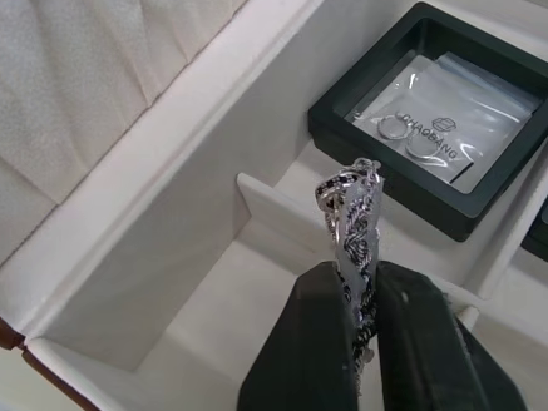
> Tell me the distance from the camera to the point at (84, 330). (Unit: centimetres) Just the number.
13
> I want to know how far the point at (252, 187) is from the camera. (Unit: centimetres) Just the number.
16
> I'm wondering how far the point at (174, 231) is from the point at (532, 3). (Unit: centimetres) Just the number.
18
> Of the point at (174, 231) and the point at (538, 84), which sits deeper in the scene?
point at (538, 84)
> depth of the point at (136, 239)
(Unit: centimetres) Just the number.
14
